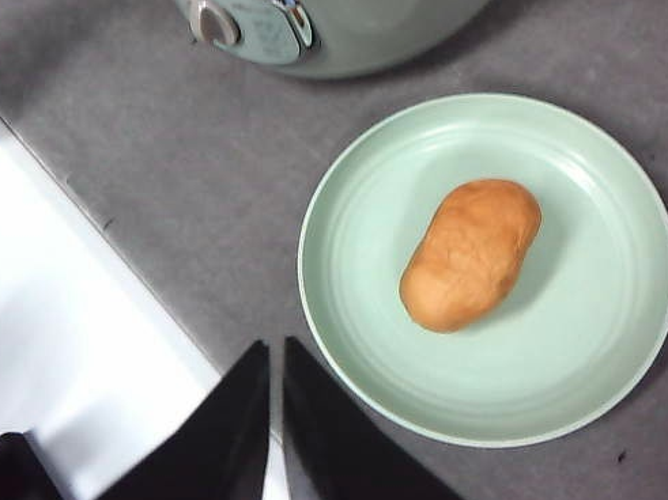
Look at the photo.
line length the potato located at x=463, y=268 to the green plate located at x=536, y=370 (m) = 0.075
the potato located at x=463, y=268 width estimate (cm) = 5.0
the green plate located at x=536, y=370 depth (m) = 0.334
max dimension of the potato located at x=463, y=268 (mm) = 90
